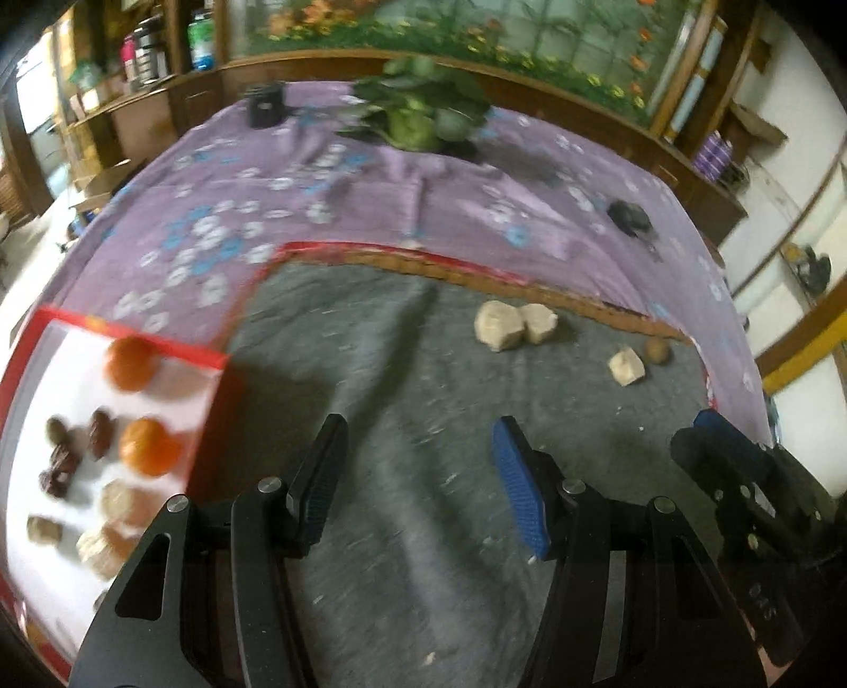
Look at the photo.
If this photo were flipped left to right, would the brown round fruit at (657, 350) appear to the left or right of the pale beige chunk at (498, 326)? Left
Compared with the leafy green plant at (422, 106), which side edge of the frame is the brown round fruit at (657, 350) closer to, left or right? Right
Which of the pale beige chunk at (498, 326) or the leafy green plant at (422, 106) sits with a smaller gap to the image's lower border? The pale beige chunk
